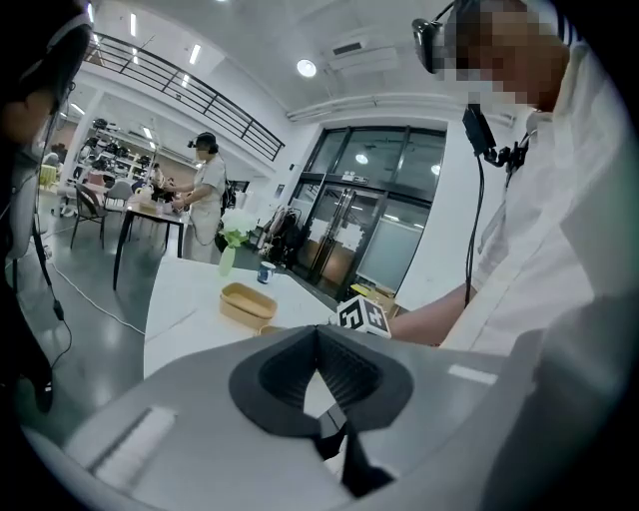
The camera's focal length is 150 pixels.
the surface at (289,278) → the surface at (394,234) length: 8.5 feet.
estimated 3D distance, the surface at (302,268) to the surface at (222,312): 11.0 feet.
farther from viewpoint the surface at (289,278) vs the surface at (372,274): The surface at (372,274).
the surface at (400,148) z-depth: 9.1 feet.
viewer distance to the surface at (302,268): 12.2 feet.
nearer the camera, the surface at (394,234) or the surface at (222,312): The surface at (222,312).
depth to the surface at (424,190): 8.0 feet.
